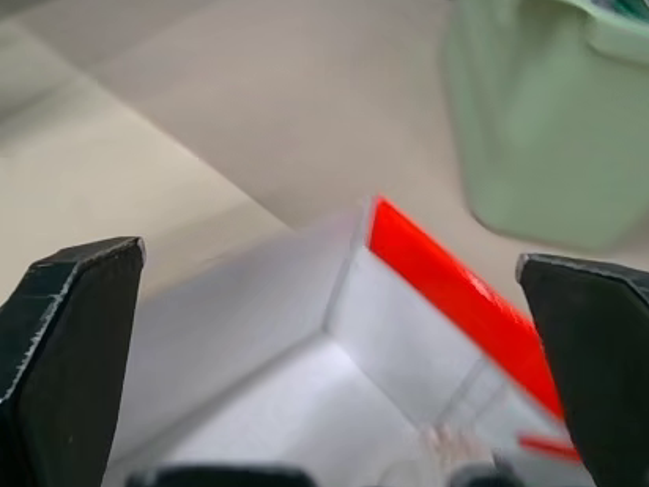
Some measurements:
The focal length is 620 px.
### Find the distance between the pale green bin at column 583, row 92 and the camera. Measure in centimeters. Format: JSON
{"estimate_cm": 31.2}

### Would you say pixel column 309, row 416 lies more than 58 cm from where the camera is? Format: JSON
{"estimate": false}

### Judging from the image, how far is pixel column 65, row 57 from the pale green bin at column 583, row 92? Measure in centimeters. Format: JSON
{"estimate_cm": 31.1}

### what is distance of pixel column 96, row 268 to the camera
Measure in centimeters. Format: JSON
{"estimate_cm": 7.9}

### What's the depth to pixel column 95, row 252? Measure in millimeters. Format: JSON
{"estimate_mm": 85}

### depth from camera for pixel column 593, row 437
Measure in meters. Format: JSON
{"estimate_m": 0.085}

